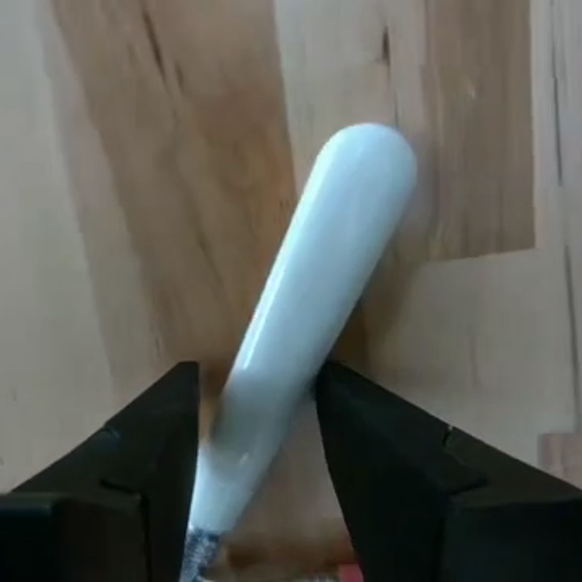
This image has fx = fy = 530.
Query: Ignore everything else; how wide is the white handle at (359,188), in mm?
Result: 16
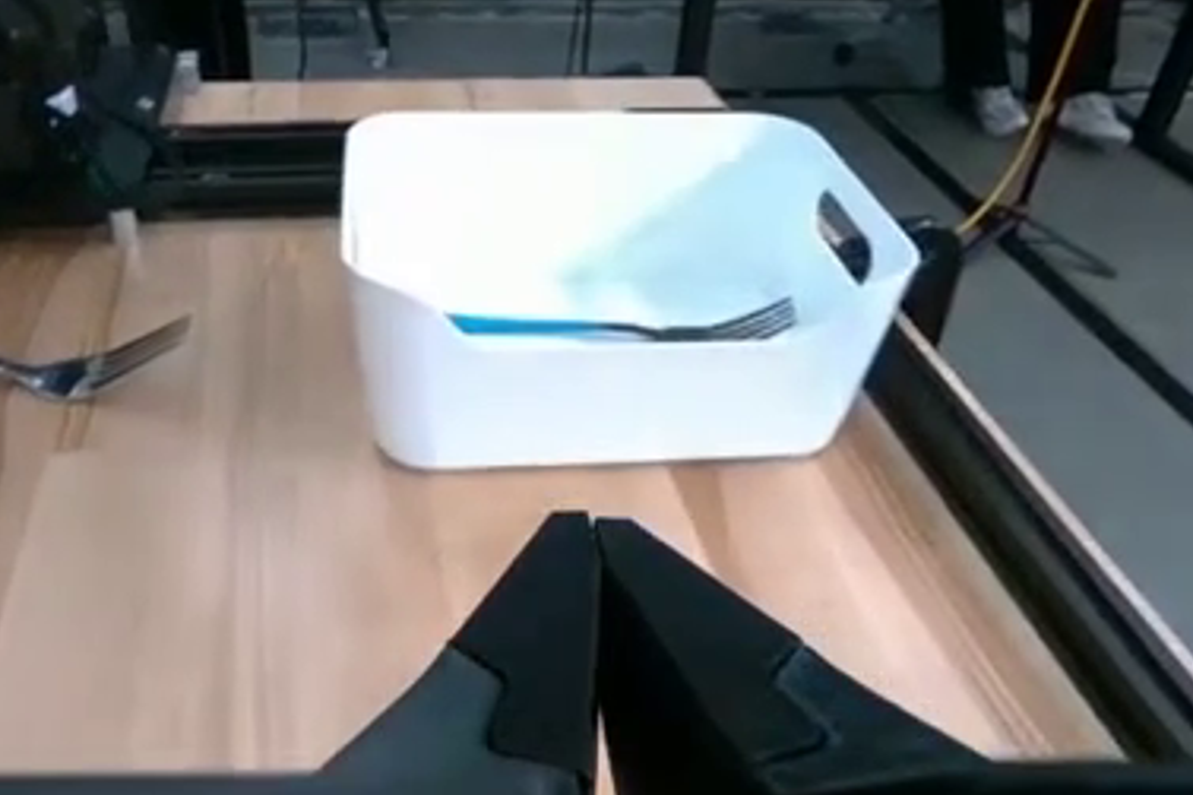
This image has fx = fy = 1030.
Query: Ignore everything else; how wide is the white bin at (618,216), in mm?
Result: 185
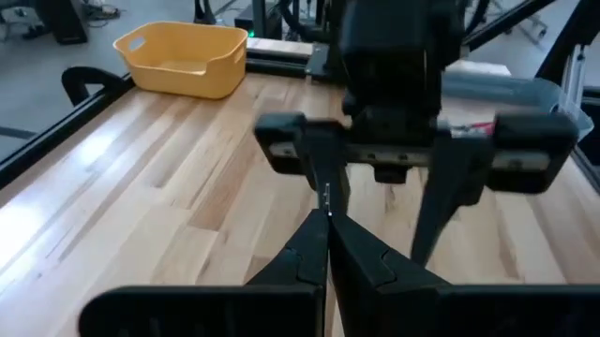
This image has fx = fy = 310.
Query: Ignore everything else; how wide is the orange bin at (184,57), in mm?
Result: 208
